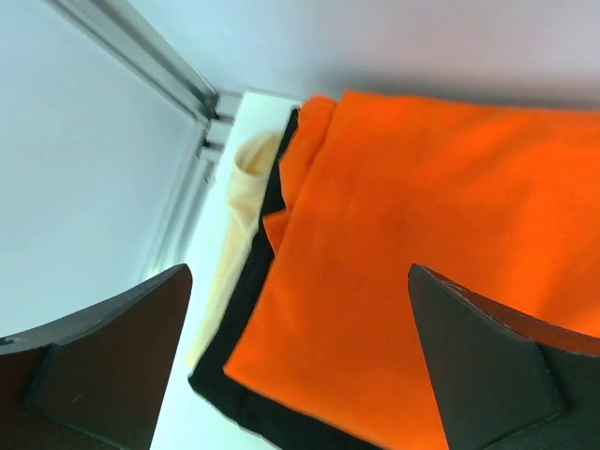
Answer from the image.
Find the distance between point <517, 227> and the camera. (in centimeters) 19.2 centimeters.
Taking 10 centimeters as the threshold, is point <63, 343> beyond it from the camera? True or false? False.
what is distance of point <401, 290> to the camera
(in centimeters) 20.8 centimeters.
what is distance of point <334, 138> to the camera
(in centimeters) 23.7 centimeters.
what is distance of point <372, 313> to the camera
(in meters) 0.209 meters.
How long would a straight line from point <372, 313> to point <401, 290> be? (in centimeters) 2.1 centimeters.
